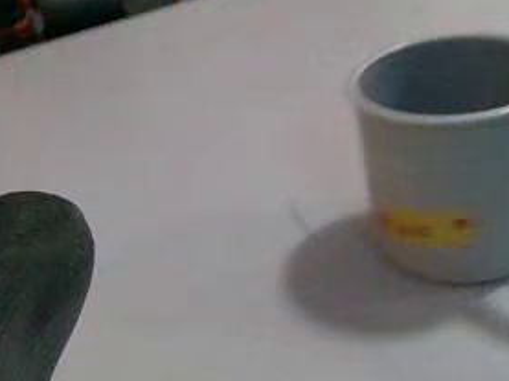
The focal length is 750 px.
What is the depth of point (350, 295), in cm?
30.9
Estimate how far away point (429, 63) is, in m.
0.318
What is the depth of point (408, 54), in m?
0.317
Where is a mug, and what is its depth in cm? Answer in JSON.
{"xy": [462, 155], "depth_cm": 25.6}
